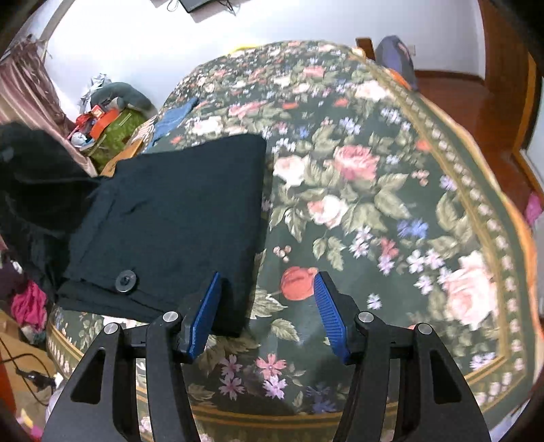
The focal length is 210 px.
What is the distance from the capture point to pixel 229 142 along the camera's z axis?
0.22m

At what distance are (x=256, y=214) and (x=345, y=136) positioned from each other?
147 mm

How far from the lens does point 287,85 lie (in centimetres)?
34.1

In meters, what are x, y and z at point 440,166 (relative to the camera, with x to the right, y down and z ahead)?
(0.179, -0.061, 0.152)

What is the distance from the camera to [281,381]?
3.59 inches

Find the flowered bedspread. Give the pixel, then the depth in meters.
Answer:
[391, 211], 0.150 meters

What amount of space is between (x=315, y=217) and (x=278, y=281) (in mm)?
65

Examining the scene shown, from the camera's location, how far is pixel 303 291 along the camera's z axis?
13.0 cm

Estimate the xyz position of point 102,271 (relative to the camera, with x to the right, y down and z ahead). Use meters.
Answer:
(-0.142, 0.039, 0.139)

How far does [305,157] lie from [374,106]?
0.419ft

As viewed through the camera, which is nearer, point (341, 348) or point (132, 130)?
point (341, 348)

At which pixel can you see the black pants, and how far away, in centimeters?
(177,211), 17.1 centimeters

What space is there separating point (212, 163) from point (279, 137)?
0.10m

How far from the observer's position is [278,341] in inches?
4.25

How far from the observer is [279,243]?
15.7 centimetres

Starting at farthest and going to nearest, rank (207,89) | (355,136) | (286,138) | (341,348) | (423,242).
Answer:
(207,89)
(286,138)
(355,136)
(423,242)
(341,348)

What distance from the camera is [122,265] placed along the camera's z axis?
0.466ft

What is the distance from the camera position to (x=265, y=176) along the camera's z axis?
8.79 inches

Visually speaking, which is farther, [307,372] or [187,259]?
[187,259]
